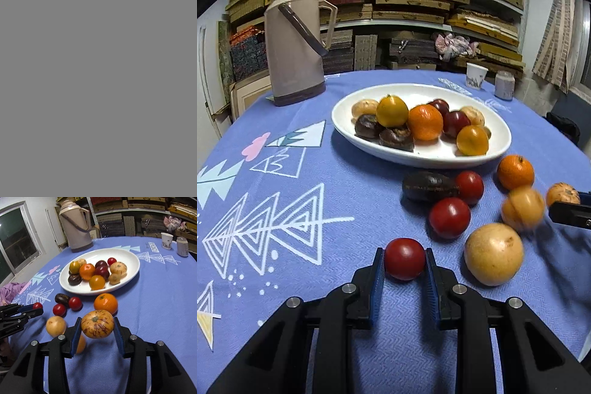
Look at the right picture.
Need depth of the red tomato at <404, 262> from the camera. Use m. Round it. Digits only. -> 0.11
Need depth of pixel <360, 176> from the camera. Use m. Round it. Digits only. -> 0.19
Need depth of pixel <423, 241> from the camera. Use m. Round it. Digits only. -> 0.14
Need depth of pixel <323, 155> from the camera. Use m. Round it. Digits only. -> 0.22
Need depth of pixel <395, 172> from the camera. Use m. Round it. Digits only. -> 0.20
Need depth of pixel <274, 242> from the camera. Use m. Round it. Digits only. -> 0.14
